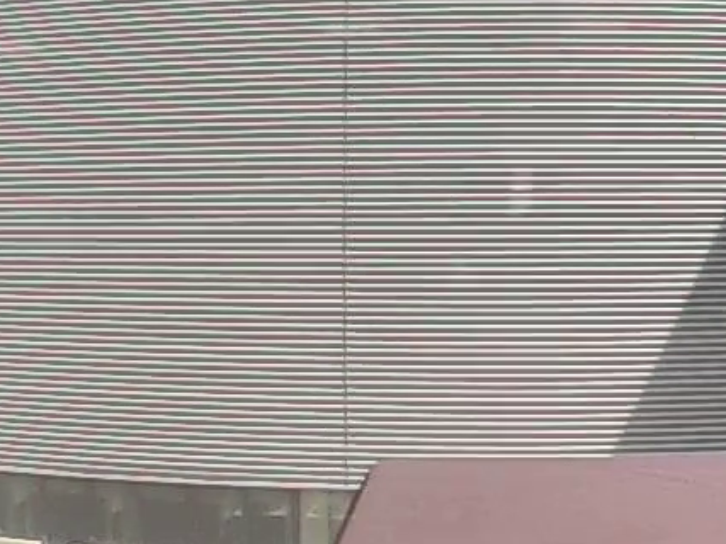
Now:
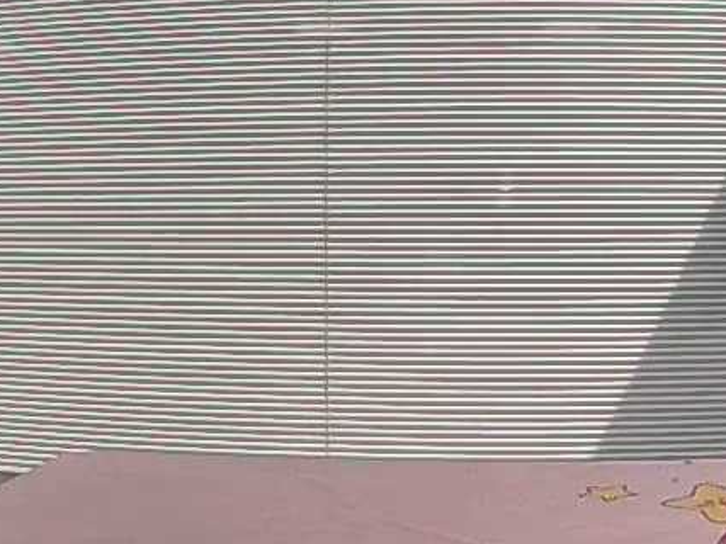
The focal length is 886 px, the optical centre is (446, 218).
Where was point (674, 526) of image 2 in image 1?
out of view
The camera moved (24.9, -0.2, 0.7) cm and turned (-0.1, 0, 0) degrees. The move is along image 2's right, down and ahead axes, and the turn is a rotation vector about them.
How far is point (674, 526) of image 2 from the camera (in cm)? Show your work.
In image 1: out of view, so can't triangulate
Estimated depth ~ 49.9 cm
